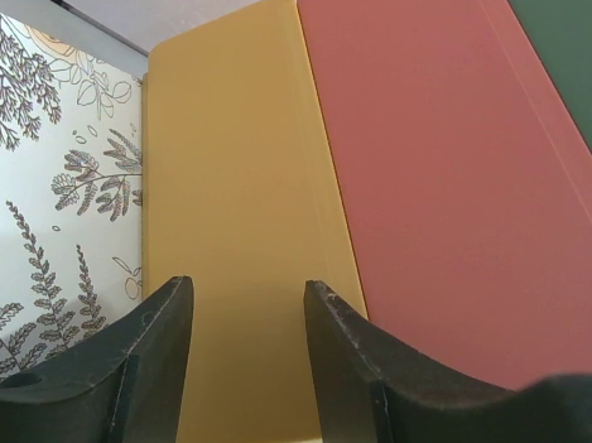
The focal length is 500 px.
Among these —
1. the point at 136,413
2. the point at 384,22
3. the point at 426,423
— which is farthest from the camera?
the point at 384,22

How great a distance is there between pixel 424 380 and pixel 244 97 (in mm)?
145

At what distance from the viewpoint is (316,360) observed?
124 millimetres

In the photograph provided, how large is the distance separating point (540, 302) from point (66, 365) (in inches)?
4.61

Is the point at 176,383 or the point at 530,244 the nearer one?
the point at 176,383

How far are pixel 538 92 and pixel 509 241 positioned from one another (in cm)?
5.3

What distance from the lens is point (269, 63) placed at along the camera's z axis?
0.197 m

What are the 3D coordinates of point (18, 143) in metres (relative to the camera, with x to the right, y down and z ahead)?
(-0.077, -0.022, 0.130)

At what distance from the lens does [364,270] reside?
6.12 inches

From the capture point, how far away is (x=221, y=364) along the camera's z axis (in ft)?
0.501

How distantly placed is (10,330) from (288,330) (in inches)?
3.06

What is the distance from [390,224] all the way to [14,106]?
0.383ft

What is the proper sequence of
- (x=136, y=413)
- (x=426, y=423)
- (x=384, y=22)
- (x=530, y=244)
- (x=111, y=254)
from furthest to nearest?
(x=384, y=22) > (x=111, y=254) > (x=530, y=244) > (x=136, y=413) > (x=426, y=423)

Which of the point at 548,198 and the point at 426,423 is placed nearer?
the point at 426,423

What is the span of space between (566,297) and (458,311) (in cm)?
2.7

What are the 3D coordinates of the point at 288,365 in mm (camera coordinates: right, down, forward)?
(-2, 43, 148)

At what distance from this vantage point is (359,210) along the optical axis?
165mm

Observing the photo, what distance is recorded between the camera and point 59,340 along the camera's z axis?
12.6 cm

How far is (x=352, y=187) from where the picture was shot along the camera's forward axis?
0.169m

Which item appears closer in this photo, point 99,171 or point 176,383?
point 176,383

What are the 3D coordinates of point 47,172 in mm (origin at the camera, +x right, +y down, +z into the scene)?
(-73, -15, 139)

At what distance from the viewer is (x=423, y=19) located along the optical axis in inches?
7.34

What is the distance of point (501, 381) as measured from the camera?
0.131 m
